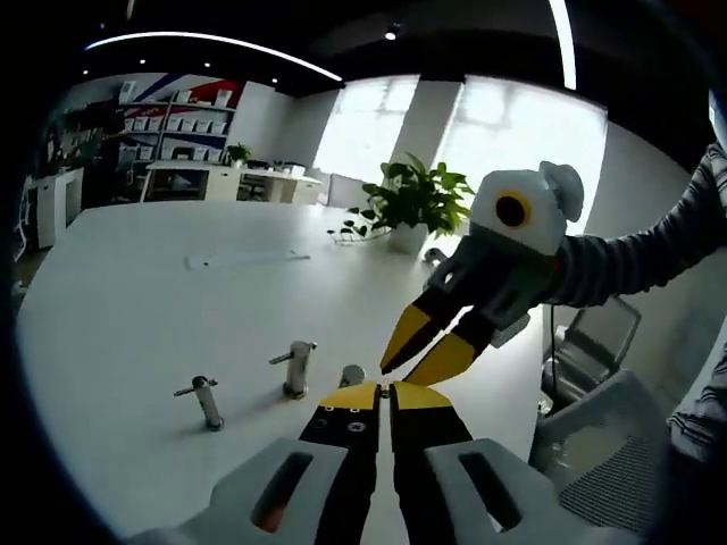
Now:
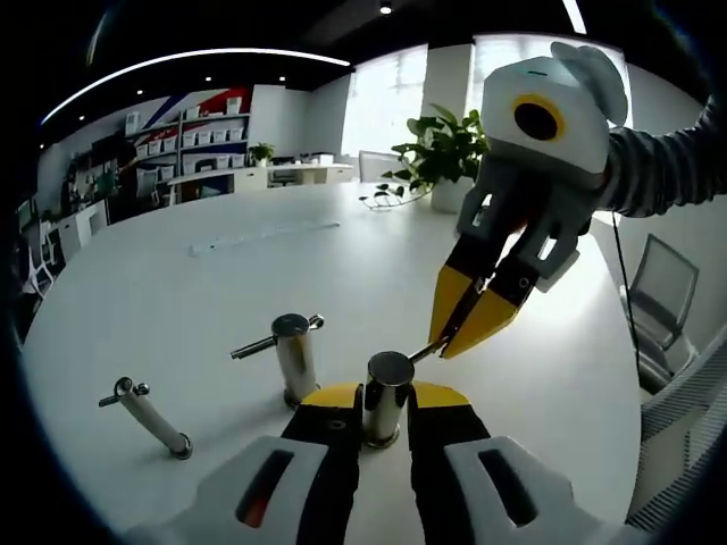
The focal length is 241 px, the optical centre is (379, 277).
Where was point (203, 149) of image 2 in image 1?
[185, 136]
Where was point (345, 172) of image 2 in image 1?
[314, 187]
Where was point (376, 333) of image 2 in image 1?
[338, 352]
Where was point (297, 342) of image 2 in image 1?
[305, 357]
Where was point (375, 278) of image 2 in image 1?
[338, 311]
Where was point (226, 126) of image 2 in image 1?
[211, 117]
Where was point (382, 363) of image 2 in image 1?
[351, 372]
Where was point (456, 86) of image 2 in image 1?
[435, 121]
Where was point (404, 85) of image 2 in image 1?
[387, 111]
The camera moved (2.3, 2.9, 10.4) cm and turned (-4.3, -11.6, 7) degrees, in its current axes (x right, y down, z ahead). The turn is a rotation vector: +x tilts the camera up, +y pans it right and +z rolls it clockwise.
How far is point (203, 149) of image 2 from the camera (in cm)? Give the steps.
In image 1: (185, 136)
Lens distortion: too large to triangulate
Depth by eye ≈ 328.2 cm
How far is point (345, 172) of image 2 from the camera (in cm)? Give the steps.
In image 1: (314, 187)
Lens distortion: too large to triangulate
Depth by eye ≈ 320.9 cm
